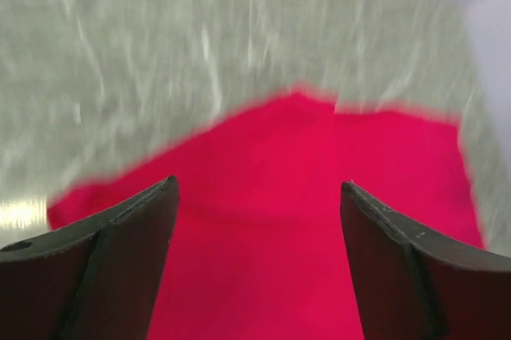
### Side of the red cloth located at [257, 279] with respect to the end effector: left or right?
My answer: left.

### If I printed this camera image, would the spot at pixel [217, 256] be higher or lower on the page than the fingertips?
In the camera image, the spot at pixel [217, 256] appears lower than the fingertips.

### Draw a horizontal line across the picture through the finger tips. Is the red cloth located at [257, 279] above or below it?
In the picture, the red cloth located at [257, 279] is below the finger tips.

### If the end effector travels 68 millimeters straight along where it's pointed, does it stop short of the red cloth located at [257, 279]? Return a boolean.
false

